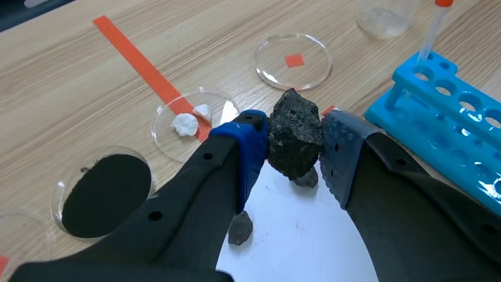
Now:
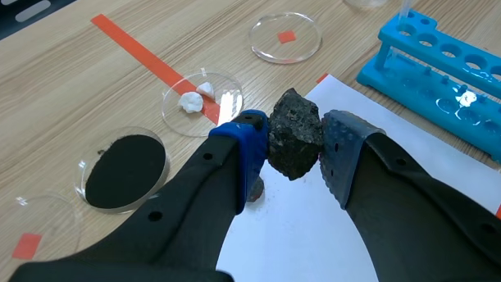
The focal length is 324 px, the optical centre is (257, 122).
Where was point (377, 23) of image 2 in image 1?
[392, 54]
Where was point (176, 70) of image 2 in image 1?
[174, 85]
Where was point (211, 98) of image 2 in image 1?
[207, 122]
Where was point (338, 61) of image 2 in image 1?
[346, 92]
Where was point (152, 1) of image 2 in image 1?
[159, 6]
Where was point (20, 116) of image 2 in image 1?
[5, 120]
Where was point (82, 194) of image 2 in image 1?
[57, 217]
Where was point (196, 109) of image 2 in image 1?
[189, 133]
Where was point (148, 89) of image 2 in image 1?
[142, 104]
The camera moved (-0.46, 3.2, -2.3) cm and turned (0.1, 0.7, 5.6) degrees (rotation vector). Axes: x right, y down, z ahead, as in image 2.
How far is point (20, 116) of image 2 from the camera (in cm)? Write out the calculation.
In image 1: (5, 120)
Lens distortion: small
Without the rotation = (5, 120) rotated by (-0.1, -0.7, -5.6) degrees = (0, 146)
Parallax in y = 146 - 116 = 30 px
Pixels from centre = 146 - 122 = 24 px
Depth = (focal length * move down - pixels from centre * move ahead) / parallax = (324 * 3.2 - 24 * (-2.3)) / 30 = (1036.8 - (-55.2)) / 30 = 1092 / 30 = 36.4 cm
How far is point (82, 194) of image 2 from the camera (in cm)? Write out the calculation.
In image 1: (57, 217)
Lens distortion: small
Without the rotation = (57, 217) rotated by (-0.1, -0.7, -5.6) degrees = (62, 238)
Parallax in y = 238 - 194 = 44 px
Pixels from centre = 238 - 122 = 116 px
Depth = (focal length * move down - pixels from centre * move ahead) / parallax = (324 * 3.2 - 116 * (-2.3)) / 44 = (1036.8 - (-266.8)) / 44 = 1303.6 / 44 = 29.6 cm
